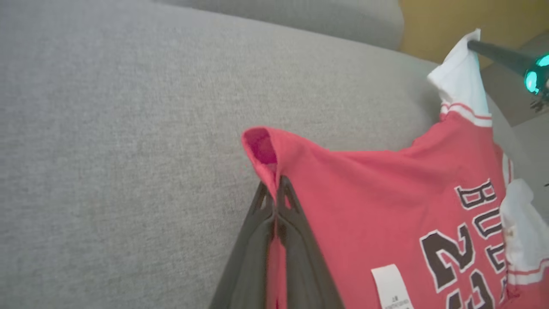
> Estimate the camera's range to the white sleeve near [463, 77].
25.0 cm.
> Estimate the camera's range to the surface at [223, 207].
12.6 cm.
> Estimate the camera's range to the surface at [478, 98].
24.8 cm.
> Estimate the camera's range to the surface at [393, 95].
25.1 cm.
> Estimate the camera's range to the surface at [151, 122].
13.1 cm.
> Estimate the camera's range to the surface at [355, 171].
16.2 cm.
